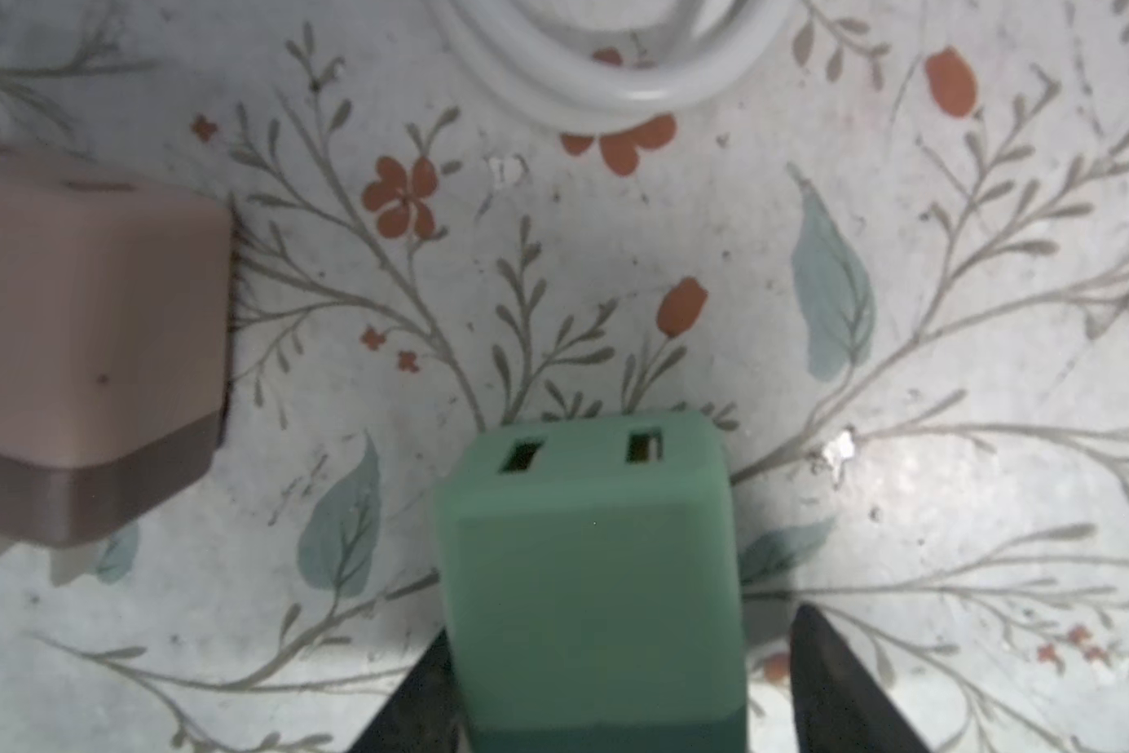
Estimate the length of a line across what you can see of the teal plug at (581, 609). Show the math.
Actual size ≈ 3.9 cm
Opposite edges: (446, 622), (739, 595)
Size in pixels = √((739 - 446)² + (622 - 595)²) = 294 px
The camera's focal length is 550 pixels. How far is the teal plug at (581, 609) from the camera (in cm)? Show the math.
Distance = focal length × actual size / size in pixels = 550 × 3.9 / 294 = 7.3 cm
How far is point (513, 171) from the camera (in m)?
0.085
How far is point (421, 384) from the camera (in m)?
0.094
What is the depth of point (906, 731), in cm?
6.7
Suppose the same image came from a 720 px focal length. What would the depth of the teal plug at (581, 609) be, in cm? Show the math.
Distance = focal length × actual size / size in pixels = 720 × 3.9 / 294 = 9.6 cm
